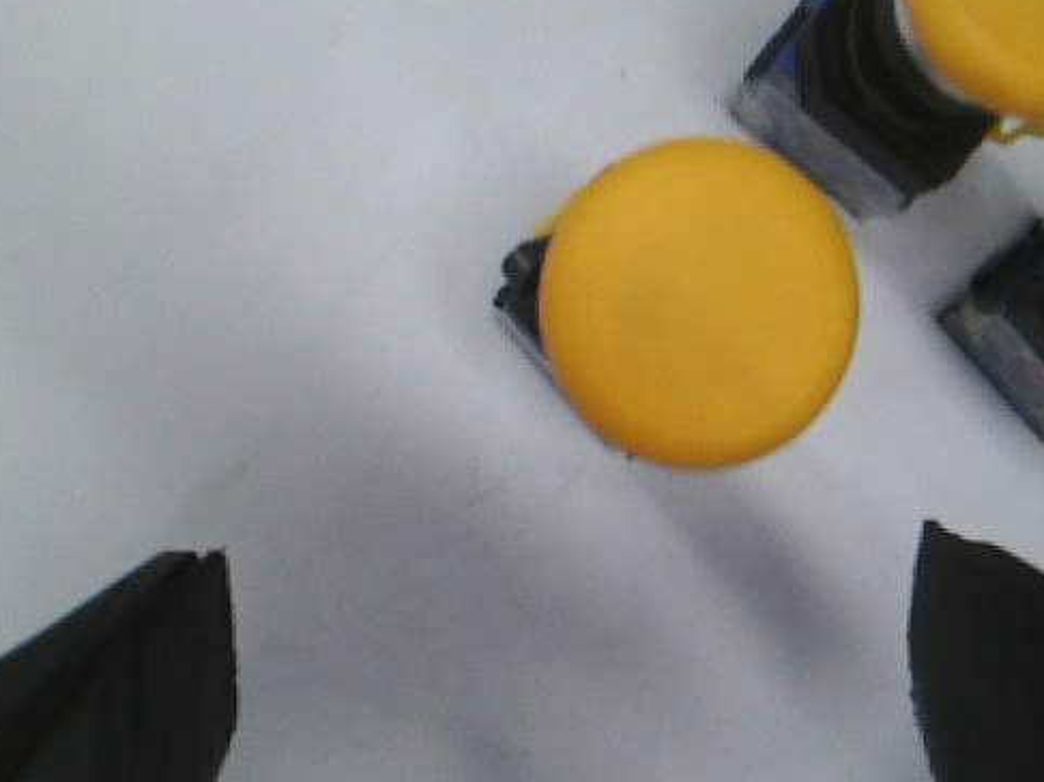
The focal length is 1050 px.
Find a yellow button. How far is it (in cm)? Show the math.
Pixel: (701, 293)
Endpoints: (699, 140), (699, 467)
Span in pixels = 467 − 140 = 327 px
Actual span ≈ 3.8 cm
Distance from the camera = focal length × actual span ÷ span in pixels = 1050 × 3.8 ÷ 327 = 12.2 cm
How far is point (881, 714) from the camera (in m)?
0.202
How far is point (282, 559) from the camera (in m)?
0.189
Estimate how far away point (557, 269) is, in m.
0.122
